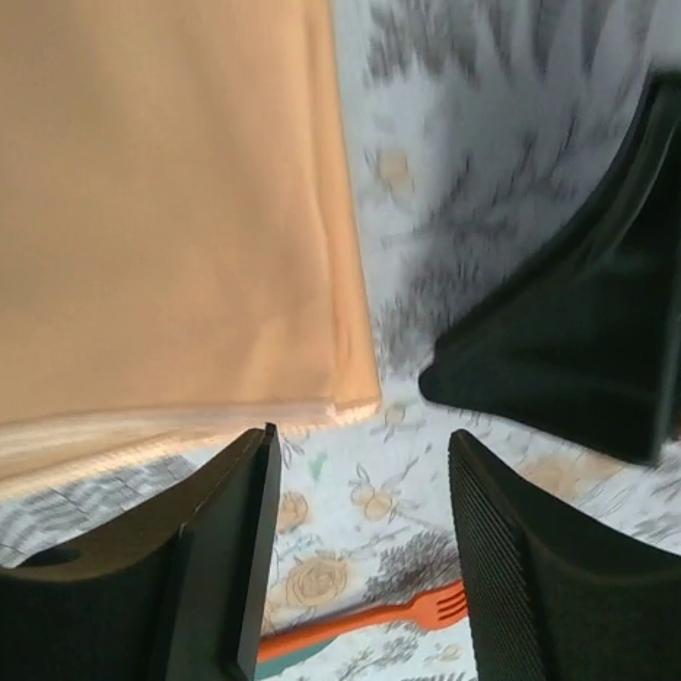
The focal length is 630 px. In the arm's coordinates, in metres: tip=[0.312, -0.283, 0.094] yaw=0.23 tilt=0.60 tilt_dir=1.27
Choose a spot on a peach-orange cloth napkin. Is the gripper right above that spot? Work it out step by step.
Peach-orange cloth napkin: at (54, 266)
Where the gripper would land: (287, 333)
Gap right in the picture ≈ -0.070 m
Gap up in the picture ≈ 0.029 m
Picture right, in the arm's axes = (cos(yaw), sin(yaw)) = (cos(0.23), sin(0.23)) = (0.974, 0.228)
Picture up, in the arm's axes = (-sin(yaw), cos(yaw)) = (-0.228, 0.974)
Move = gap right * picture right + gap up * picture up = -0.070 * (0.974, 0.228) + 0.029 * (-0.228, 0.974) = (-0.075, 0.012) m
Goal = tip + move = (0.312, -0.283) + (-0.075, 0.012) = (0.237, -0.271) m
Length of the move = sqrt((-0.075)^2 + 0.012^2) = 0.076 m
Lined up (within 0.02 m)? 0.076 >= 0.02, so no
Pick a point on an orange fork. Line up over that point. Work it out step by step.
Orange fork: at (436, 608)
Where the gripper would land: (287, 333)
Gap right in the picture ≈ 0.059 m
Gap up in the picture ≈ -0.130 m
Picture right, in the arm's axes = (cos(yaw), sin(yaw)) = (cos(0.23), sin(0.23)) = (0.974, 0.228)
Picture up, in the arm's axes = (-sin(yaw), cos(yaw)) = (-0.228, 0.974)
Move = gap right * picture right + gap up * picture up = 0.059 * (0.974, 0.228) + (-0.130) * (-0.228, 0.974) = (0.087, -0.113) m
Goal = tip + move = (0.312, -0.283) + (0.087, -0.113) = (0.399, -0.396) m
Length of the move = sqrt(0.087^2 + (-0.113)^2) = 0.143 m
Lined up already (within 0.02 m)? 0.143 >= 0.02, so no
